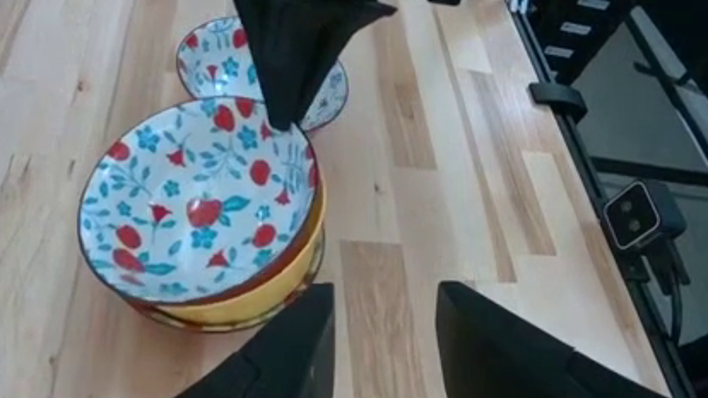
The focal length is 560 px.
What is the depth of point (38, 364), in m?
0.29
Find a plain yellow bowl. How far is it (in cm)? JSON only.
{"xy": [236, 310], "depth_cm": 26.6}
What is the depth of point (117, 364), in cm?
30.1
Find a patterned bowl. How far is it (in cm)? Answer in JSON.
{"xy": [197, 197], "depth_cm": 31.8}
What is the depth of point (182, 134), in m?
0.31
